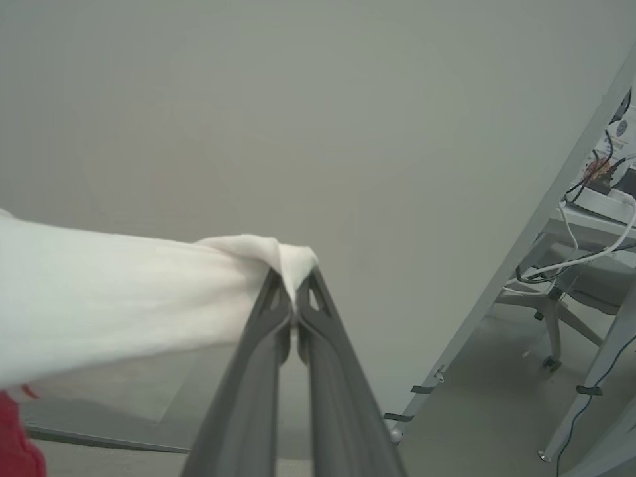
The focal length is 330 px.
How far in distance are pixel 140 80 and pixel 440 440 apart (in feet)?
4.15

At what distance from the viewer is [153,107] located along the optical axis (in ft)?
1.08

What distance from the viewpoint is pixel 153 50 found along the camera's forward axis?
30.4 centimetres

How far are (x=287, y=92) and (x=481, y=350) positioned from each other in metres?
1.67

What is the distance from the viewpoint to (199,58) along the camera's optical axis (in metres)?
0.31

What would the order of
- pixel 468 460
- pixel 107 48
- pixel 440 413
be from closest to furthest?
pixel 107 48
pixel 468 460
pixel 440 413

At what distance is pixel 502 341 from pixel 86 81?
1997 millimetres

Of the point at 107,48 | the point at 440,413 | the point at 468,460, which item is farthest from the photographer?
the point at 440,413

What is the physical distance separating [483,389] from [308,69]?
4.830 ft

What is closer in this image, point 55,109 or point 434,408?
point 55,109

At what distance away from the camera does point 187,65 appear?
1.036 feet

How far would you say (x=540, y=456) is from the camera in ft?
3.76

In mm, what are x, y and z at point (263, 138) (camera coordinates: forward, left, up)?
(360, 61, 113)

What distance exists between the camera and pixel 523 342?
1.80 m

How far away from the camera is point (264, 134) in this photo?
1.174 ft

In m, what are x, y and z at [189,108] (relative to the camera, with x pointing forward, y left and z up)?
(0.335, 0.138, 0.140)

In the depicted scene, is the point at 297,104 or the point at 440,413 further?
the point at 440,413

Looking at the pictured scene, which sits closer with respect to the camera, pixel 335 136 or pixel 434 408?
pixel 335 136

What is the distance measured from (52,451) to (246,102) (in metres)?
0.51

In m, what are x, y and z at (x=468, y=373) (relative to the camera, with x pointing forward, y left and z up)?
(1.440, -0.638, -0.575)

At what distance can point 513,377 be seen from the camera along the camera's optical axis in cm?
150.6

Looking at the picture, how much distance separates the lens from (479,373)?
146.2 cm

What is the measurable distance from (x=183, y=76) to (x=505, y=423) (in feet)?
4.91
